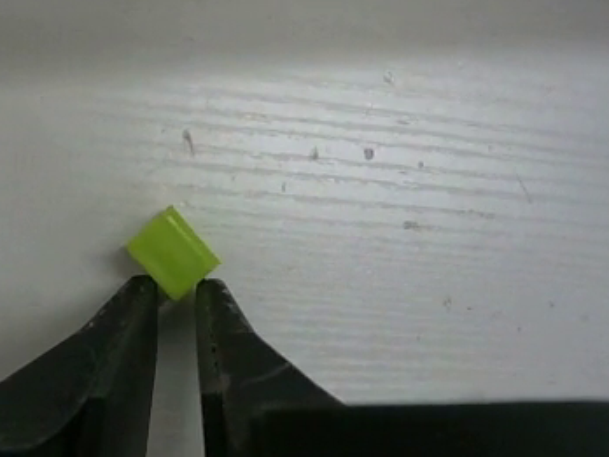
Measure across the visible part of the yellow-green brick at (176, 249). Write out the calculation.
True size ≈ 1.3 cm
Endpoints: (150, 274), (195, 232)
Apparent size = √((195 - 150)² + (274 - 232)²) = 62 px
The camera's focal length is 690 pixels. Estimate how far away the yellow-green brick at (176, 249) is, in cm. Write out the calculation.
Distance from the camera = focal length · true size / apparent size = 690 · 1.3 / 62 = 14.5 cm
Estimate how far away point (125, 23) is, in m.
0.157
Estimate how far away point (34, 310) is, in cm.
15.0
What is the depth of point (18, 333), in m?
0.149
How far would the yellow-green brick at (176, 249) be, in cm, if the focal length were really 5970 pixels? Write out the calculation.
Distance from the camera = focal length · true size / apparent size = 5970 · 1.3 / 62 = 125.2 cm
